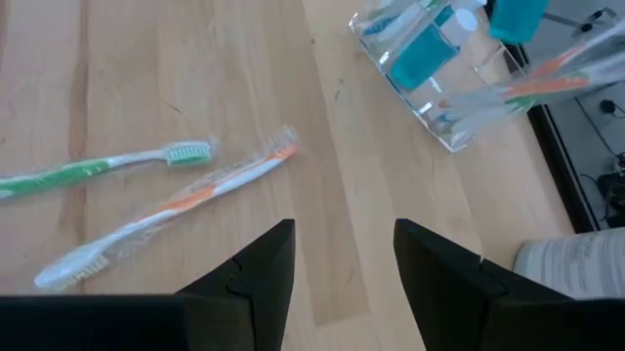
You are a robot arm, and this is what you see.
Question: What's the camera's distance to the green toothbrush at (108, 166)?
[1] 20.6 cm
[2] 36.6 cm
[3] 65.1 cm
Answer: [1] 20.6 cm

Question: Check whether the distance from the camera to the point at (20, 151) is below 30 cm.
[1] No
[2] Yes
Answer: [2] Yes

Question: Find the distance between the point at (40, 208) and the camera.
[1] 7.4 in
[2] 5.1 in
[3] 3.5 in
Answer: [1] 7.4 in

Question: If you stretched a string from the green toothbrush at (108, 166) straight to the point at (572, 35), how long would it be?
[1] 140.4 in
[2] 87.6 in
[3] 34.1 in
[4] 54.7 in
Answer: [1] 140.4 in

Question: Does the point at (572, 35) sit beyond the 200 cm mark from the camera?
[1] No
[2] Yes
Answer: [2] Yes

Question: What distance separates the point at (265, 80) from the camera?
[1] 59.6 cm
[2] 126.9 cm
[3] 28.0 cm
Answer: [3] 28.0 cm

